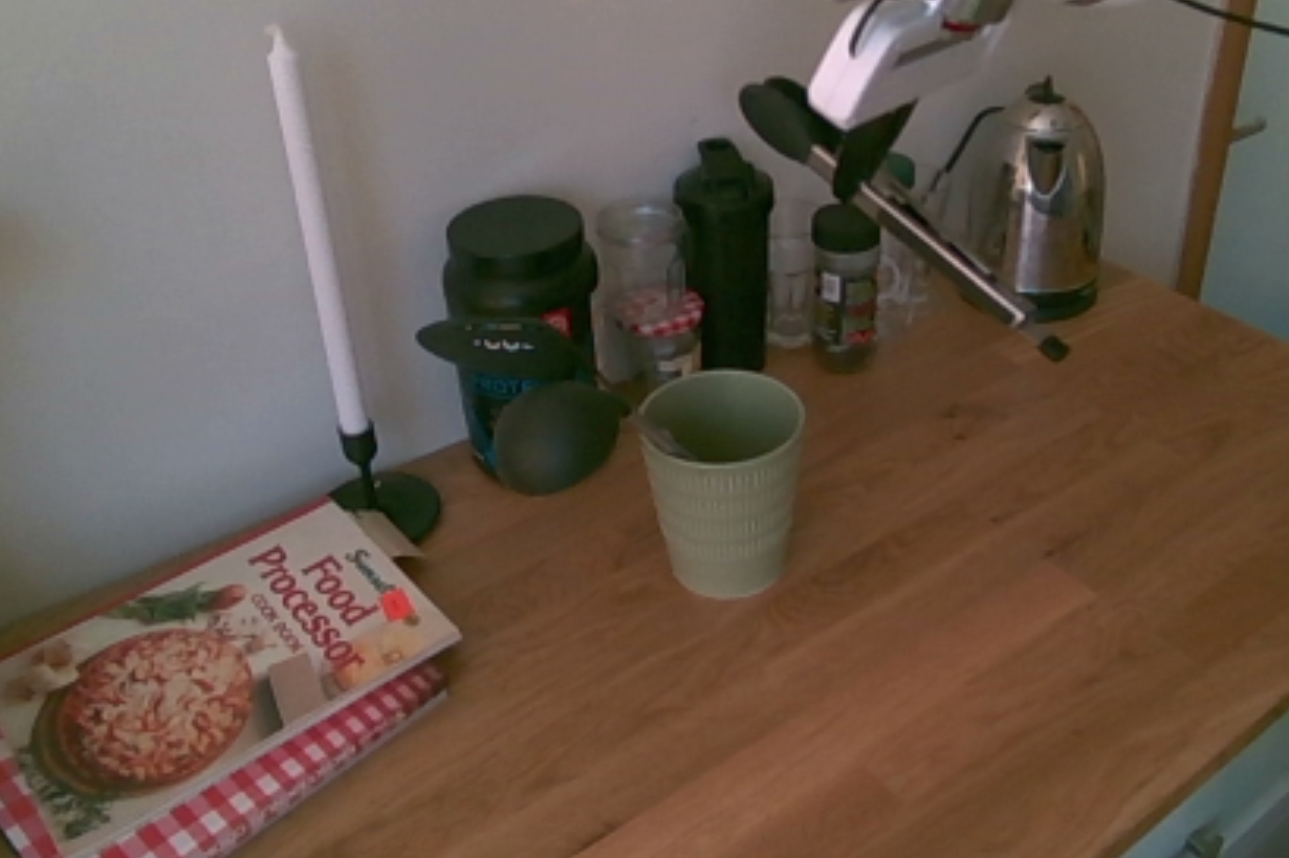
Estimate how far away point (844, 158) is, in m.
0.90
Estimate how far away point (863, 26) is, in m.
0.75
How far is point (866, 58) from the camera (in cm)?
76.1
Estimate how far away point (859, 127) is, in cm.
87.4
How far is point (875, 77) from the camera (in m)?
0.77
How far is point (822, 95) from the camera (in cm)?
78.5
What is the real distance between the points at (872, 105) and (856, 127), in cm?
7.5
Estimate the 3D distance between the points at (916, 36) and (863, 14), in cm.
5.3
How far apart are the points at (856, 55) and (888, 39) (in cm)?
2.2
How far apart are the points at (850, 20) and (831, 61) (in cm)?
2.8
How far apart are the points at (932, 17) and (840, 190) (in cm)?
16.8
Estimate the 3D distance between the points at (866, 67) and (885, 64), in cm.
1.7
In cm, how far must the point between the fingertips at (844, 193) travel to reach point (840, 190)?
1.0
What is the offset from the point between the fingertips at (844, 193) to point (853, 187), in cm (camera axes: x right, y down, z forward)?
0.5, -0.3, -2.0
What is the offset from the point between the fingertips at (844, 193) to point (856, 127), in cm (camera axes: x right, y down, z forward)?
0.5, -4.2, -4.8
